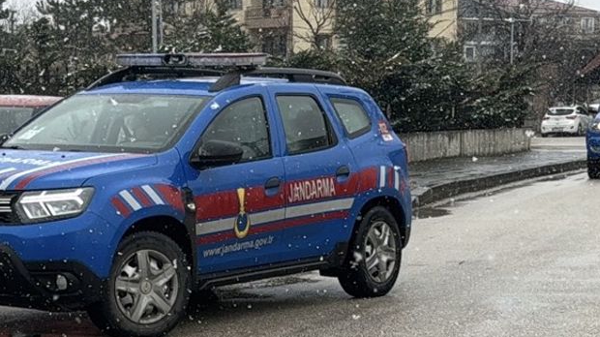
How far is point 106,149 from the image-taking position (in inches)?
338

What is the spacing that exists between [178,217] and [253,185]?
82 cm

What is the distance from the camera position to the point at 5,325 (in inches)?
345

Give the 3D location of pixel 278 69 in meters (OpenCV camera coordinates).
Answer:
(-0.16, -0.71, 9.90)

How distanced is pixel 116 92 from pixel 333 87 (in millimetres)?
1723

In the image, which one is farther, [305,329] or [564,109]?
[564,109]

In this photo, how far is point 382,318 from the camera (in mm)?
9152

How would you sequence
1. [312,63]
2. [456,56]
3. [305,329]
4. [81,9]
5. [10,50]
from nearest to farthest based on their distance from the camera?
1. [305,329]
2. [10,50]
3. [312,63]
4. [456,56]
5. [81,9]

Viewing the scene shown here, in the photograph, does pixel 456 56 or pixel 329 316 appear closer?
pixel 329 316

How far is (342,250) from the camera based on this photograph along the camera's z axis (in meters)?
9.80

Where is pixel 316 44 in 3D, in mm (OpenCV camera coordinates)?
(394, -2929, 32481)

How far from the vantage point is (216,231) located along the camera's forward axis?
860 centimetres

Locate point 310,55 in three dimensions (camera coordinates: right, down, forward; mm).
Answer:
(196, -2217, 27111)

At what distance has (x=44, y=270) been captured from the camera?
25.0ft

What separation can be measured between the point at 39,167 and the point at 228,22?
1971 centimetres

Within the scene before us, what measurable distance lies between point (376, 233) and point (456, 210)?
8860mm

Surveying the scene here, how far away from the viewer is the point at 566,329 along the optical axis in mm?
8629

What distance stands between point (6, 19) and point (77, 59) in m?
50.4

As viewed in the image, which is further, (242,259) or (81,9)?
(81,9)

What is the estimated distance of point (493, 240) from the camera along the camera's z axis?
46.7ft

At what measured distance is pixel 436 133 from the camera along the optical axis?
3050 cm

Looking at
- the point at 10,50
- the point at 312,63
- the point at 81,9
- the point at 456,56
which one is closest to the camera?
the point at 10,50

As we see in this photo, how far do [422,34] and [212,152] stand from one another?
22162 millimetres
